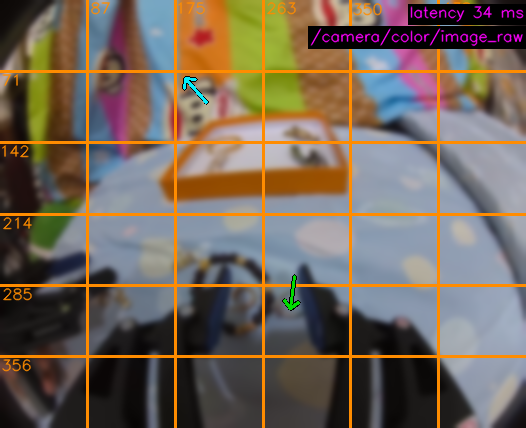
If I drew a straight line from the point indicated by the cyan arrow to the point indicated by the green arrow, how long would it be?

The distance from the point indicated by the cyan arrow to the point indicated by the green arrow is 50.6 cm.

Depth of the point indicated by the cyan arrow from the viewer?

The z-distance from the camera to the point indicated by the cyan arrow is 36.9 cm.

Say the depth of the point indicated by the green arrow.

The z-distance from the camera to the point indicated by the green arrow is 12.6 cm.

